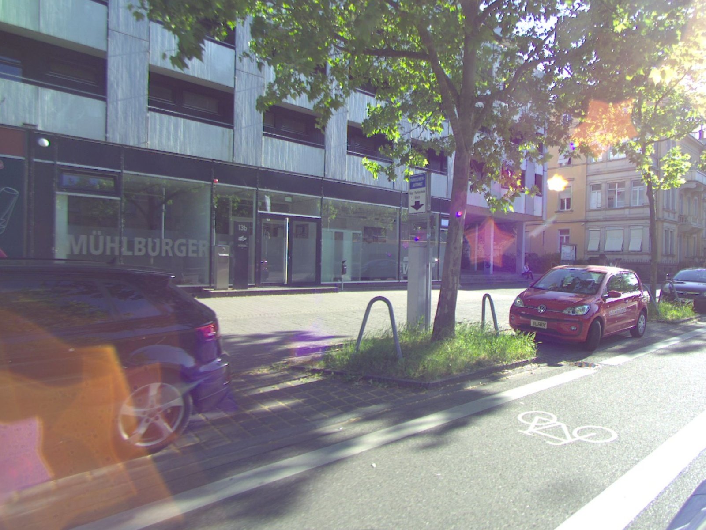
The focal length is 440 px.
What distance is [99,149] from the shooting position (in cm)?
1151

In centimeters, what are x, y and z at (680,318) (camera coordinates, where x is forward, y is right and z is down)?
(1144, 876, 137)

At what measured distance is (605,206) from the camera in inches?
1515

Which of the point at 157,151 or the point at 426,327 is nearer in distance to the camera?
the point at 426,327

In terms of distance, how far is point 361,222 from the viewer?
22.0 metres

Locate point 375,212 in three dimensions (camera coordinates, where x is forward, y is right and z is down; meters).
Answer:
(20.94, 1.07, -2.44)

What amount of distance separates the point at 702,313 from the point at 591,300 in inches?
308

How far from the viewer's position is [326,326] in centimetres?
881

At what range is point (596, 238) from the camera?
3924 cm

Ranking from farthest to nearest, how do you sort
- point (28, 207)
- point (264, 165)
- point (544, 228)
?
point (544, 228)
point (264, 165)
point (28, 207)

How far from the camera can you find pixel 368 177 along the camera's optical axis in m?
19.9

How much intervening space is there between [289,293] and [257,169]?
4.01 m

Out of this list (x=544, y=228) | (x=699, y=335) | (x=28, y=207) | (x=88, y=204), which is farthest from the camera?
(x=544, y=228)

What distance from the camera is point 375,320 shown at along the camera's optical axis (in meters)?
9.64

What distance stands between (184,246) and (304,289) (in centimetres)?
388

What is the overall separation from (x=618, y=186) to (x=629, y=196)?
2826 mm

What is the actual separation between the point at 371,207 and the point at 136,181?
9199 mm

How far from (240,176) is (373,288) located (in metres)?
6.33

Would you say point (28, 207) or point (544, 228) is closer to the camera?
point (28, 207)

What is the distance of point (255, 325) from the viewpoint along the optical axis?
8.60 m

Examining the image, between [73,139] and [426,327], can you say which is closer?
[426,327]

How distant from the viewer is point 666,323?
1087 cm

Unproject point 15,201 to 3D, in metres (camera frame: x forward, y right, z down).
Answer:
(10.50, -7.88, -1.43)
